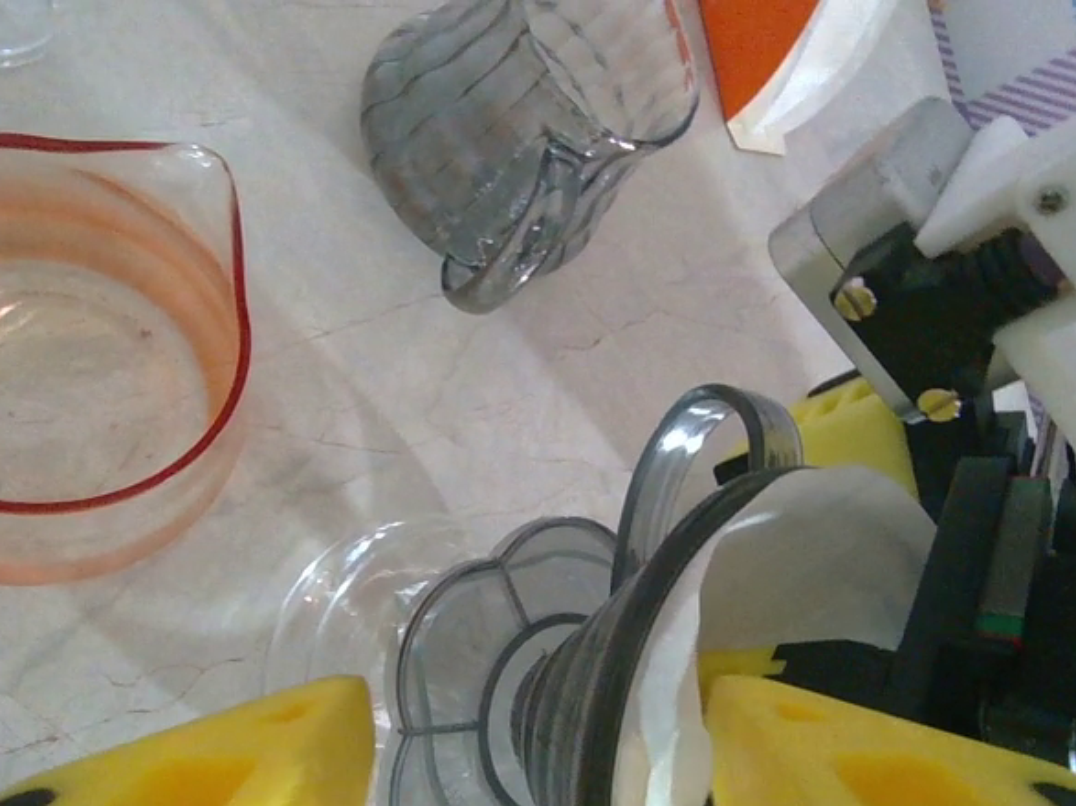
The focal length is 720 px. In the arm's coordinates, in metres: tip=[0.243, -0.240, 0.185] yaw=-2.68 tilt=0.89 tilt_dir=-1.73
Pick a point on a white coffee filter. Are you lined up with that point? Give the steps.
White coffee filter: pixel (812, 550)
Where the gripper would land, going straight down: (229, 654)
Offset right in the picture ≈ 0.051 m
Offset up in the picture ≈ 0.022 m
Picture right, in the arm's axes = (cos(yaw), sin(yaw)) = (cos(-2.68), sin(-2.68)) = (-0.895, -0.445)
Picture up, in the arm's axes = (-sin(yaw), cos(yaw)) = (0.445, -0.895)
Move = offset right * picture right + offset up * picture up = 0.051 * (-0.895, -0.445) + 0.022 * (0.445, -0.895) = (-0.036, -0.042) m
Goal = tip + move = (0.243, -0.240) + (-0.036, -0.042) = (0.207, -0.282) m
Distance to move = sqrt((-0.036)^2 + (-0.042)^2) = 0.055 m
Lined up (within 0.02 m)? 0.055 >= 0.02, so no
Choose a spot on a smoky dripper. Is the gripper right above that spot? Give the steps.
Smoky dripper: pixel (591, 678)
Where the gripper would land, going straight down: (229, 654)
Offset right in the picture ≈ 0.012 m
Offset up in the picture ≈ 0.003 m
Picture right, in the arm's axes = (cos(yaw), sin(yaw)) = (cos(-2.68), sin(-2.68)) = (-0.895, -0.445)
Picture up, in the arm's axes = (-sin(yaw), cos(yaw)) = (0.445, -0.895)
Move = offset right * picture right + offset up * picture up = 0.012 * (-0.895, -0.445) + 0.003 * (0.445, -0.895) = (-0.009, -0.008) m
Goal = tip + move = (0.243, -0.240) + (-0.009, -0.008) = (0.234, -0.248) m
Distance to move = sqrt((-0.009)^2 + (-0.008)^2) = 0.012 m
Lined up (within 0.02 m)? 0.012 < 0.02, so yes
